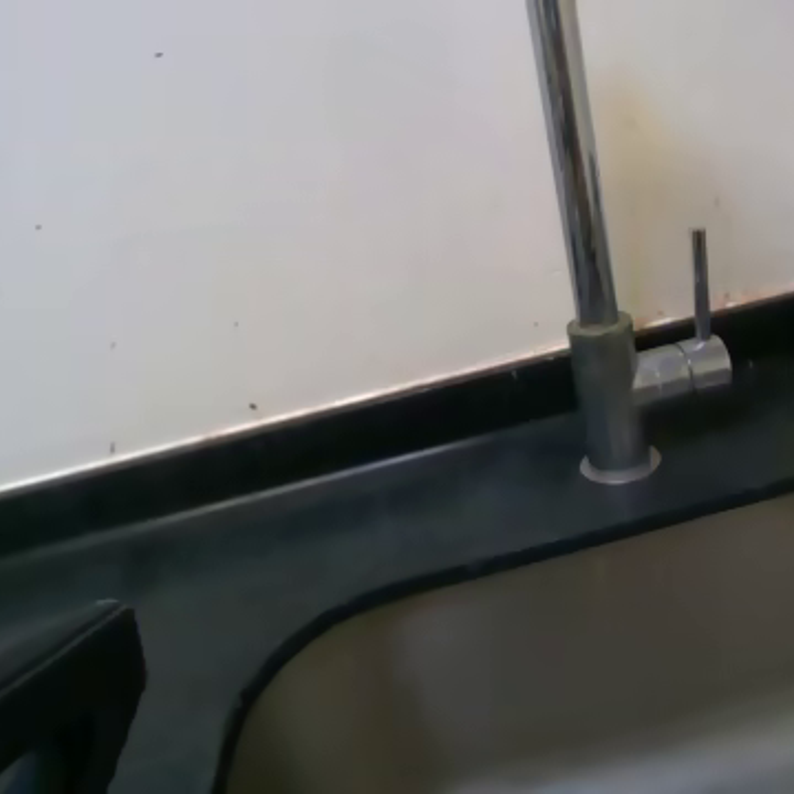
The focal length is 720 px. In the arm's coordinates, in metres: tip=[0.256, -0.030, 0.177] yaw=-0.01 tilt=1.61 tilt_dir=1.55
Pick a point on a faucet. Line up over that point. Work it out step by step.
Faucet: at (623, 382)
Going straight down, the gripper lands: below the image
Offset right in the image ~ 0.044 m
Offset up in the image ~ 0.312 m
Image right, in the arm's axes = (cos(yaw), sin(yaw)) = (cos(-0.01), sin(-0.01)) = (1.000, -0.010)
Image up, in the arm's axes = (-sin(yaw), cos(yaw)) = (0.010, 1.000)
Move = offset right * image right + offset up * image up = 0.044 * (1.000, -0.010) + 0.312 * (0.010, 1.000) = (0.047, 0.312) m
New position = tip + move = (0.256, -0.030) + (0.047, 0.312) = (0.303, 0.282) m
Distance to move = sqrt(0.047**2 + 0.312**2) = 0.316 m
Lined up before moving (within 0.02 m)? 0.316 >= 0.02, so no
